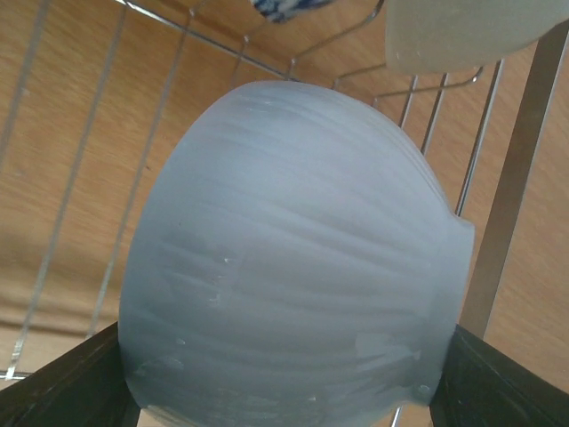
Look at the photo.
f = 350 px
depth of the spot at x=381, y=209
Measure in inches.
Close to 3.0 inches.
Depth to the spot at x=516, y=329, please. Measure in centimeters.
The spot at x=516, y=329 sits about 33.8 centimeters away.
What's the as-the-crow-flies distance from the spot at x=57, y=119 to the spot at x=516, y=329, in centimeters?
Around 41.5 centimeters.
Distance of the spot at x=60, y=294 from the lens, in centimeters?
Its depth is about 19.4 centimeters.
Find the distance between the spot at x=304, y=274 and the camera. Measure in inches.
It's 2.8 inches away.
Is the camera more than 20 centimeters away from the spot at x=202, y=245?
No
